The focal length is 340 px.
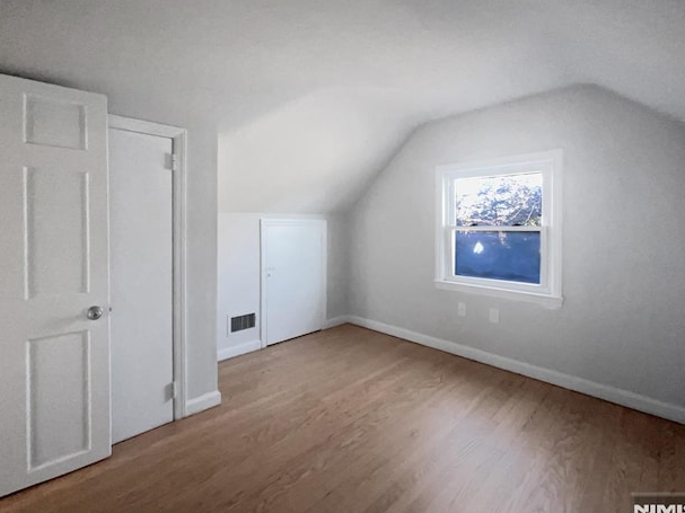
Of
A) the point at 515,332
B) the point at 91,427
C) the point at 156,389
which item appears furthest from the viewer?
the point at 515,332

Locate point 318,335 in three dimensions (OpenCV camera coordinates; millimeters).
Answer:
(-291, 965, 4141)

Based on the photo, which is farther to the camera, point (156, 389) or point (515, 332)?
point (515, 332)

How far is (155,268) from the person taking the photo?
215 cm

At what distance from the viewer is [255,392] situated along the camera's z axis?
8.79 ft

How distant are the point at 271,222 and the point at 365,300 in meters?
1.59

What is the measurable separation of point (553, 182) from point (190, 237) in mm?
2881

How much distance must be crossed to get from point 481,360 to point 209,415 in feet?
8.10

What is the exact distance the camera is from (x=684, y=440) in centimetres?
210

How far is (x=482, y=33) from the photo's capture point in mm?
1796

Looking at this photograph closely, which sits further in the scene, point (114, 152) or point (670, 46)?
point (114, 152)

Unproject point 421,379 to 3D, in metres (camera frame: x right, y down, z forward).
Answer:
(0.68, 1.07, 2.94)

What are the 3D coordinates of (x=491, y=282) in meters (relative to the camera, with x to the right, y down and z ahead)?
(1.45, 0.25, 3.31)

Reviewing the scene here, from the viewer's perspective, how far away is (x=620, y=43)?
161 cm

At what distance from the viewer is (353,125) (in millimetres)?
3055

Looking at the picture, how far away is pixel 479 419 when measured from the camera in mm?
2316

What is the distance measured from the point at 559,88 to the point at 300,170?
2.27 meters

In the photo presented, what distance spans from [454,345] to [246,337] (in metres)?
2.17

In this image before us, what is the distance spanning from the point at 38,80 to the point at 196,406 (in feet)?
6.93

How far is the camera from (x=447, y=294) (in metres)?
3.57

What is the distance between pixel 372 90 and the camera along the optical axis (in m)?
2.55

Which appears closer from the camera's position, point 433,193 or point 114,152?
point 114,152

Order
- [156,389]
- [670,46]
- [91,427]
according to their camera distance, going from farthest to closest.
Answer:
[156,389], [91,427], [670,46]
